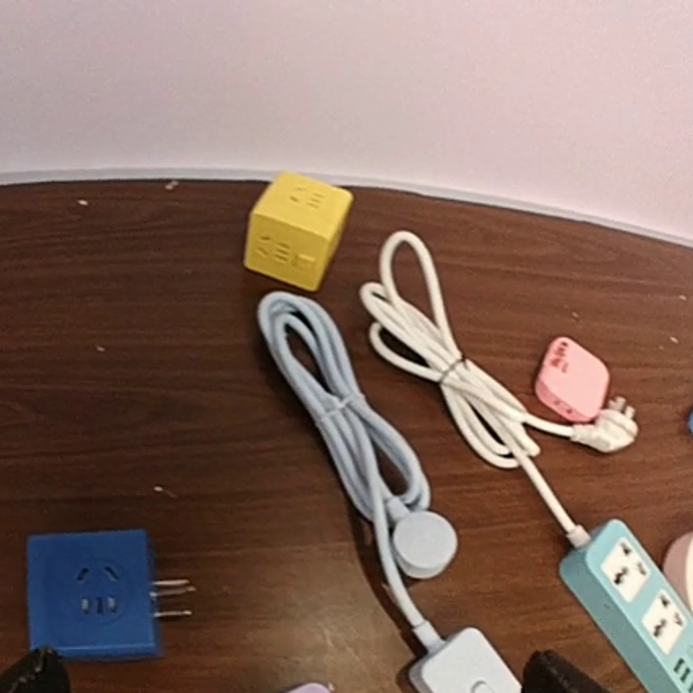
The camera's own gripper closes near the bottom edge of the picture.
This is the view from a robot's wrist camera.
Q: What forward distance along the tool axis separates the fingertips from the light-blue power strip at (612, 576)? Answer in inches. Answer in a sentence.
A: For the fingertips to be even with the light-blue power strip, the arm must advance 7 in.
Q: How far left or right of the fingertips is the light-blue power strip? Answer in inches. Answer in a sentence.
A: The left/right gap between the gripper fingers and the light-blue power strip measures 8 in right.
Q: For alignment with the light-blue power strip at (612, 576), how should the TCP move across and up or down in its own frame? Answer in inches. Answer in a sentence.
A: It's 8 in right and 5 in down in the gripper's frame.
